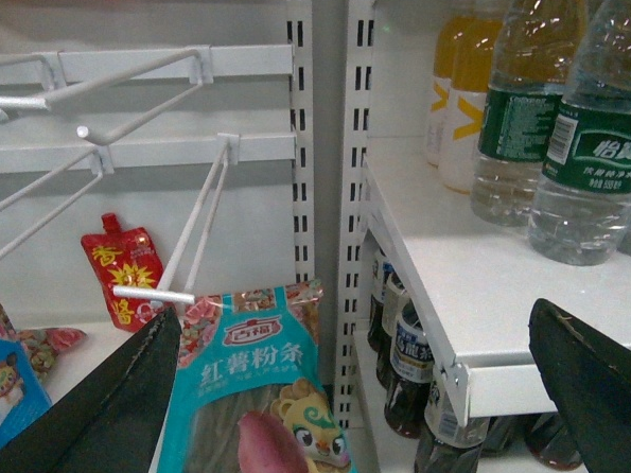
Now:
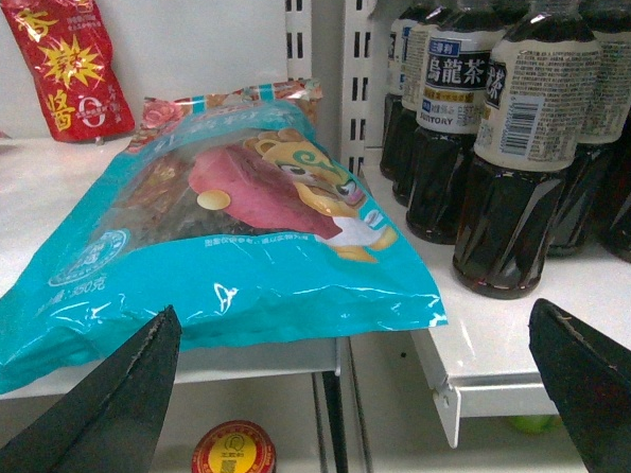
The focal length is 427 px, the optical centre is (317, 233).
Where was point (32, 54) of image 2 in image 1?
[103, 275]
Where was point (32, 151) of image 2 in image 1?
[101, 341]
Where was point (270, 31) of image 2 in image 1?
[283, 248]
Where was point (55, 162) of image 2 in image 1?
hidden
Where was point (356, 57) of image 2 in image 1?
[350, 262]
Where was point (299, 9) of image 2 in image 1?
[305, 232]
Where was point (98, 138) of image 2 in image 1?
hidden
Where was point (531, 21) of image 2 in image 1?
hidden
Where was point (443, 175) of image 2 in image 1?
[410, 402]
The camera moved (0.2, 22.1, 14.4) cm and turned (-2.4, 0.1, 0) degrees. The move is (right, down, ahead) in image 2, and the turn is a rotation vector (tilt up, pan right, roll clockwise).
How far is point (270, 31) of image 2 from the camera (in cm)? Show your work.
In image 1: (283, 248)
Lens distortion: small
With the camera's turn undone = (283, 248) rotated by (2.4, -0.1, 0) degrees = (282, 230)
Shift in y = 230 − 31 = 199 px
Pixels from centre = 230 − 233 = -3 px
Depth = (focal length × move down − pixels from centre × move ahead) ÷ shift = (427 × 22.1 − (-3) × 14.4) ÷ 199 = (9436.7 − (-43.2)) ÷ 199 = 9479.9 ÷ 199 = 47.6 cm
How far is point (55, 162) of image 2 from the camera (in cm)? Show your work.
In image 1: hidden, so can't triangulate
Estimated depth ≈ 42.8 cm
